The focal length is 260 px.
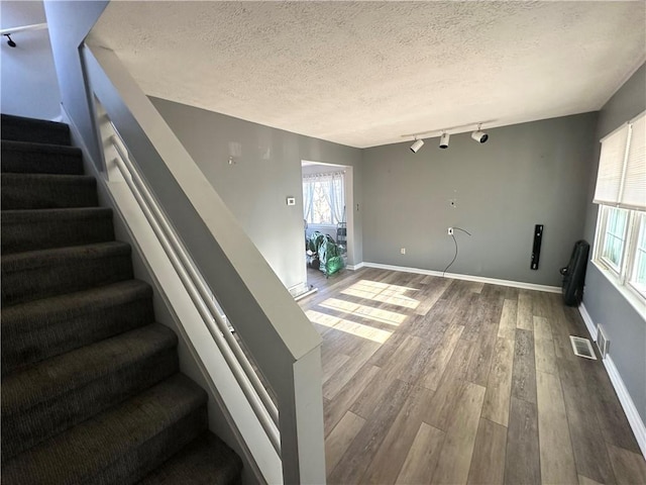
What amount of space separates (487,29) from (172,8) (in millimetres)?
1667

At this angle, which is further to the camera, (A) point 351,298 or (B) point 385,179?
(B) point 385,179

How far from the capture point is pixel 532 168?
3742mm

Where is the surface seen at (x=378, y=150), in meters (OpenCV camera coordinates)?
(1.05, -1.76, 5.04)

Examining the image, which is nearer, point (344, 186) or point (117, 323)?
point (117, 323)

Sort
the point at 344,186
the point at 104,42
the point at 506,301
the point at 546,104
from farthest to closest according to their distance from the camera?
the point at 344,186 → the point at 506,301 → the point at 546,104 → the point at 104,42

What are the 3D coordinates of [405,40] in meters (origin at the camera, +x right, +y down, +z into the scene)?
(0.49, -1.20, 1.57)

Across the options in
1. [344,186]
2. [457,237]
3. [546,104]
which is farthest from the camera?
[344,186]

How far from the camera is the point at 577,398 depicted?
6.31 ft

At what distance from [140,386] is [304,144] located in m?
3.57

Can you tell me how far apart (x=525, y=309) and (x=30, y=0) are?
19.2 feet

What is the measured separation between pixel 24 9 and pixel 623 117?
5247 millimetres

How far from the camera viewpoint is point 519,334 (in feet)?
9.13

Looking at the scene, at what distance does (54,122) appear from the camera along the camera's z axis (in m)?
1.75

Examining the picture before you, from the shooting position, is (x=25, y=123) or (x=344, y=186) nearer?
(x=25, y=123)

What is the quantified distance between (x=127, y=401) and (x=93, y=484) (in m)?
0.28

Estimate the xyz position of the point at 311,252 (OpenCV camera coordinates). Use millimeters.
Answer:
(-246, 203, 5617)

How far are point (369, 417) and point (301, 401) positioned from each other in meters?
1.46

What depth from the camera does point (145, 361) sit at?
1099 millimetres

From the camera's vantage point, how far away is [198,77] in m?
2.02

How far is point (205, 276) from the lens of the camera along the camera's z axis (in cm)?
81

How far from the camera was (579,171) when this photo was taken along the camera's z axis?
3451mm

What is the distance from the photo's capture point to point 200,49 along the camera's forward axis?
5.36 ft
